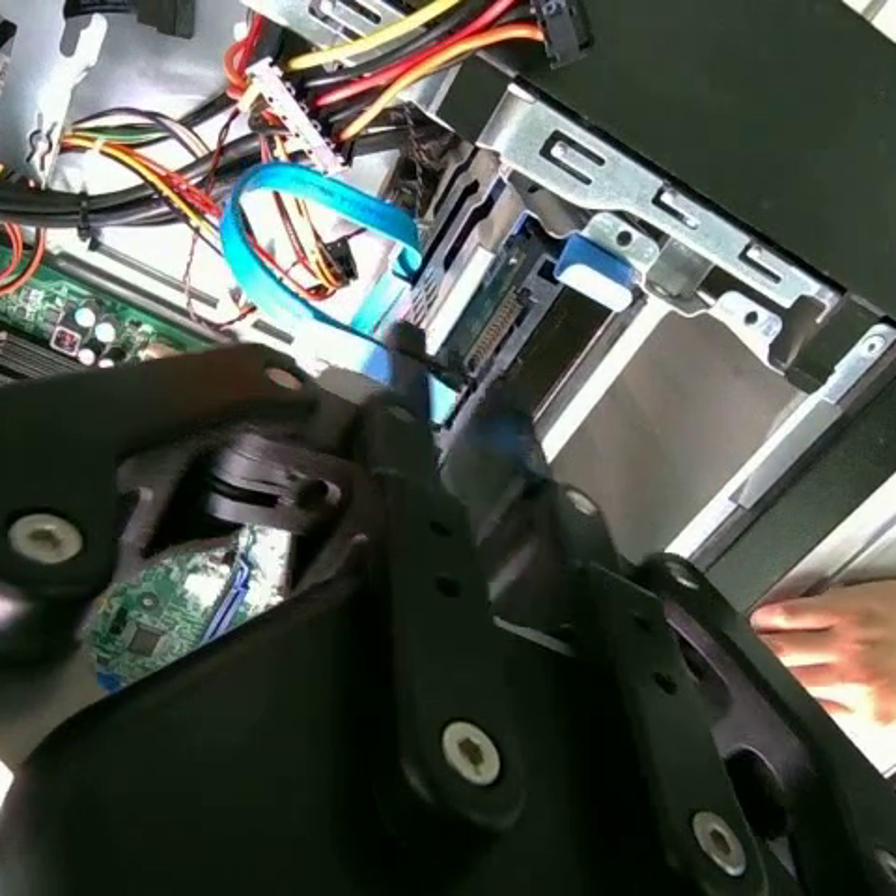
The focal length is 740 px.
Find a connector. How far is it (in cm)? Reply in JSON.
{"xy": [264, 73], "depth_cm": 12.4}
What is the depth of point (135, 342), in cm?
31.7
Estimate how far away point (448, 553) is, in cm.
9.1
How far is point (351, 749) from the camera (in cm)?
6.9
